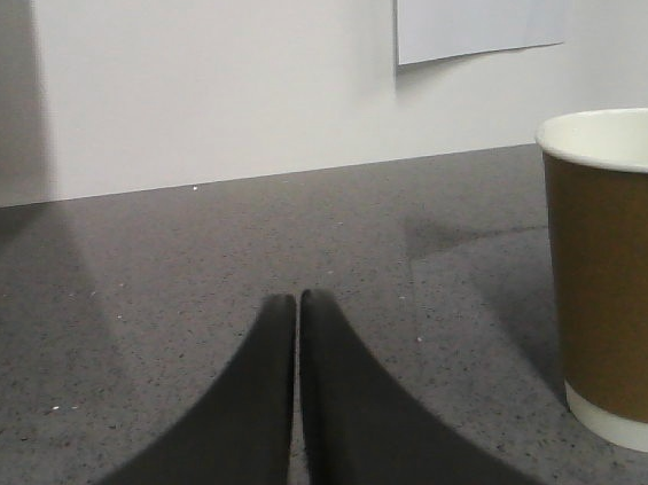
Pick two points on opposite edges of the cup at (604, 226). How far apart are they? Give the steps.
Physical size ≈ 14.4 cm
Edges: (604, 110), (604, 438)
Size in pixels = 438 − 110 = 328 px
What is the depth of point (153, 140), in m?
0.67
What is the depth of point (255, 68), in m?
0.65
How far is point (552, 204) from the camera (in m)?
0.24
